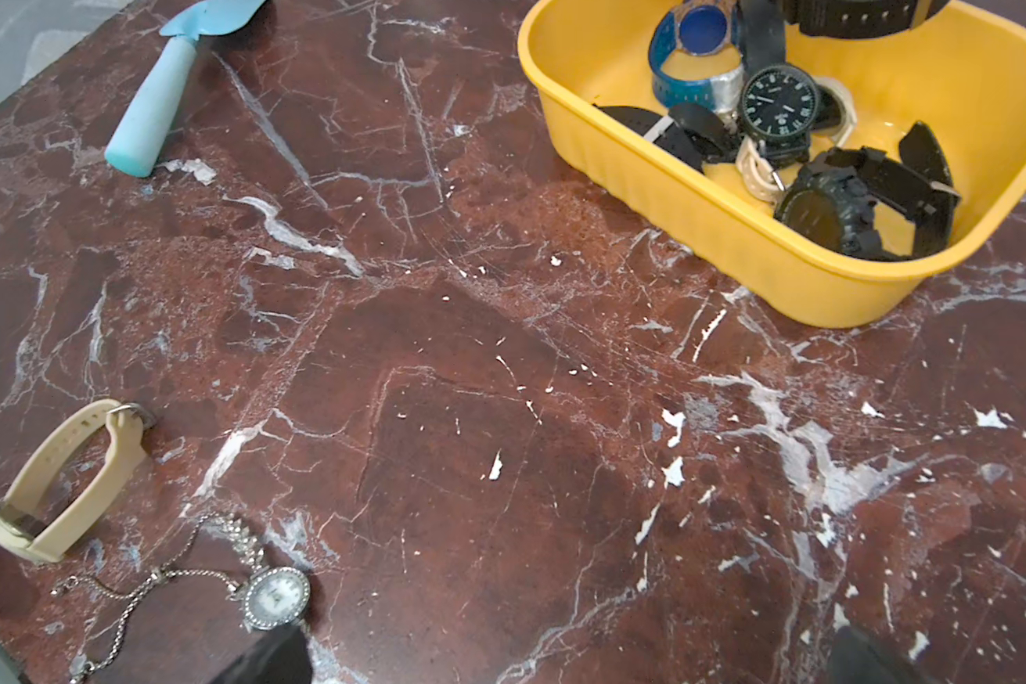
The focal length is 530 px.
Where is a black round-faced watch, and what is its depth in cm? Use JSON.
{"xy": [777, 104], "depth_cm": 27.5}
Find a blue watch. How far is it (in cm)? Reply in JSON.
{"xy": [699, 26], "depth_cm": 33.6}
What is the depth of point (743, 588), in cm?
21.9
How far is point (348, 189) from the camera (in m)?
0.341
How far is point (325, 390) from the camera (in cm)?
28.0
